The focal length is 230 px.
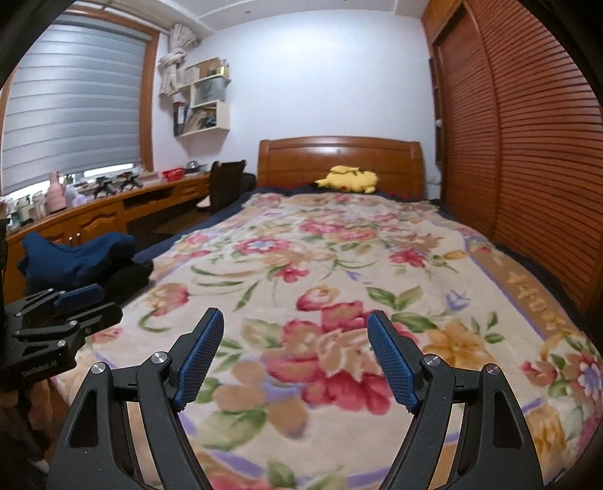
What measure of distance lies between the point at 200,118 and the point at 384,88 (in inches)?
69.63

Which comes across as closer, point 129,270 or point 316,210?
point 129,270

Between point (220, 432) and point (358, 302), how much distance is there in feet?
1.30

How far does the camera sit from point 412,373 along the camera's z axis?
68mm

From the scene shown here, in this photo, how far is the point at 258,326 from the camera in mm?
445

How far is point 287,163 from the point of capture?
1.98 metres

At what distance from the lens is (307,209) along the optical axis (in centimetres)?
149.4

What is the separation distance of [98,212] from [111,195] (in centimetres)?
20.2

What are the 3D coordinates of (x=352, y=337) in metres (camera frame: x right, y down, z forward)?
(0.109, 0.163, 0.401)

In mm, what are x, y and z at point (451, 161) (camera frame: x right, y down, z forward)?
(1134, -643, 1300)

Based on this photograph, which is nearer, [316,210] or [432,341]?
[432,341]

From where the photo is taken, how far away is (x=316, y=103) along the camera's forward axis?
181.4cm

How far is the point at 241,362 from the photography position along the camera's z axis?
0.35 metres

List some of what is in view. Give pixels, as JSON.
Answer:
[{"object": "blue garment", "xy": [75, 255]}]

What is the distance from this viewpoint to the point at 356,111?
1763mm

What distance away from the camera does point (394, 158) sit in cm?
175.6

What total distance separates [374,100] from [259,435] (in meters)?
2.29

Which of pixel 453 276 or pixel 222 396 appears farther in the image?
pixel 453 276
